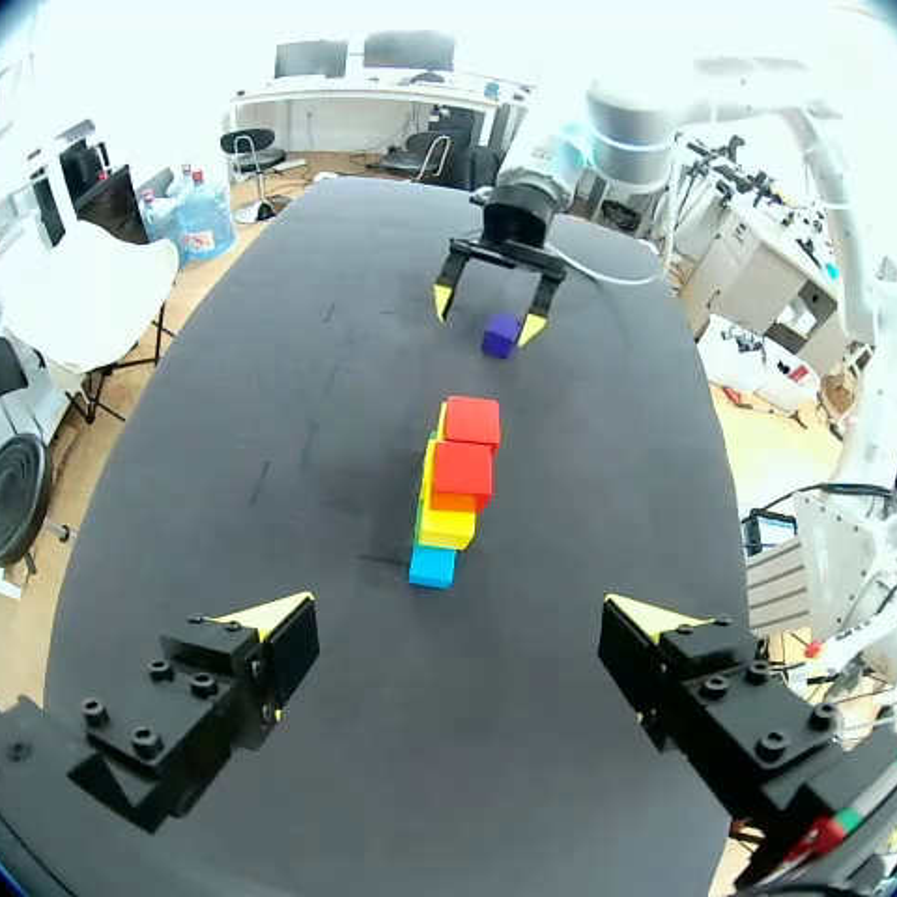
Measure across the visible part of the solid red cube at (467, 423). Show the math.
Physical size ≈ 3.2 cm
Endpoints: (445, 421), (499, 427)
Size in the image = √((499 - 445)² + (427 - 421)²) = 54 px
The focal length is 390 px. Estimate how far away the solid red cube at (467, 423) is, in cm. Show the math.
Distance = focal length · physical size / size in the image = 390 · 3.2 / 54 = 23.1 cm
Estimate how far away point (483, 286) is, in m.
0.477
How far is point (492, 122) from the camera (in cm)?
164.2
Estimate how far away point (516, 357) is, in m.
0.421
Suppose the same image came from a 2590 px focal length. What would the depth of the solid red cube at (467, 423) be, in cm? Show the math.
Distance = focal length · physical size / size in the image = 2590 · 3.2 / 54 = 153.5 cm
